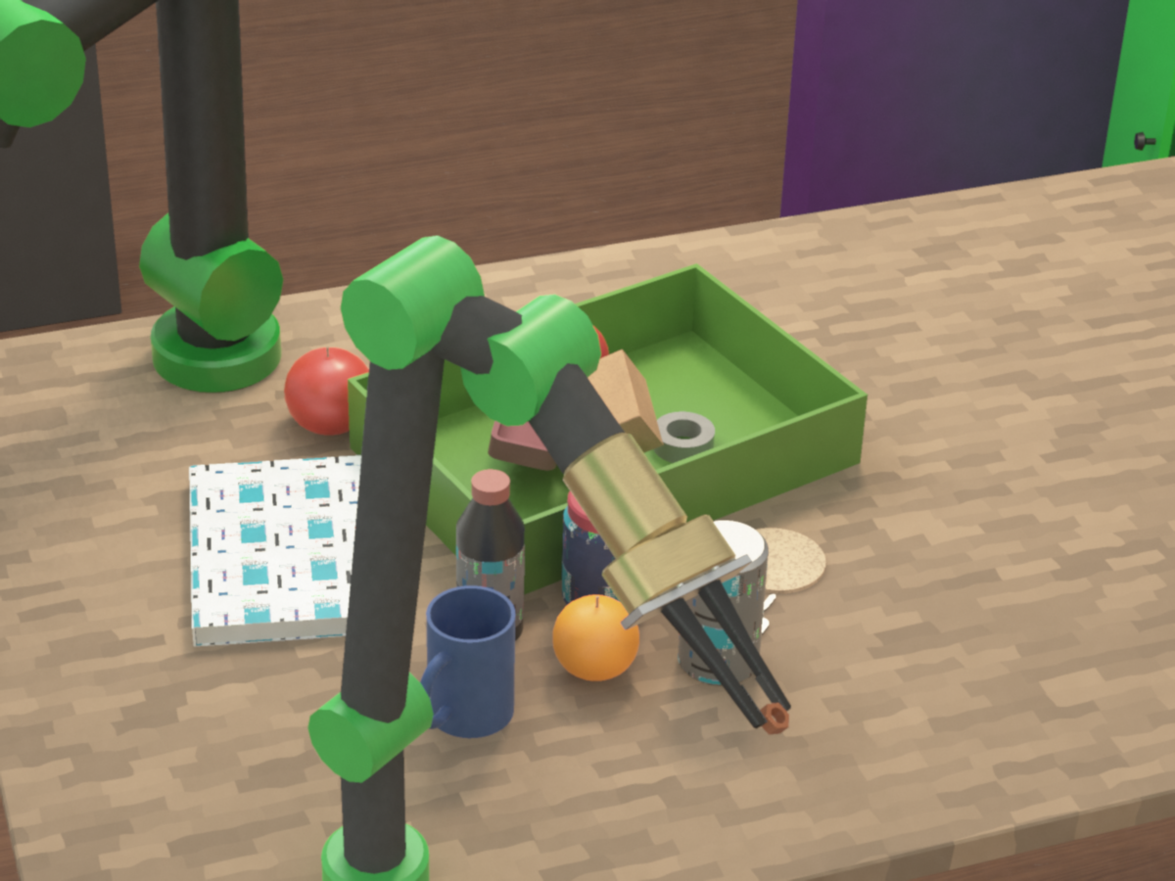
Any idea how wide the roll of tape is? [m] Leave out the unit.
0.05
What's the camera depth reading for the mug? [m] Leave out the unit.
1.88
Tell me how long the mug is, end to end. [m] Leave out the unit.
0.12
which one is more distant the roll of tape or the bottle
roll of tape
Let me know the depth of the book. [m] Leave out the unit.
2.08
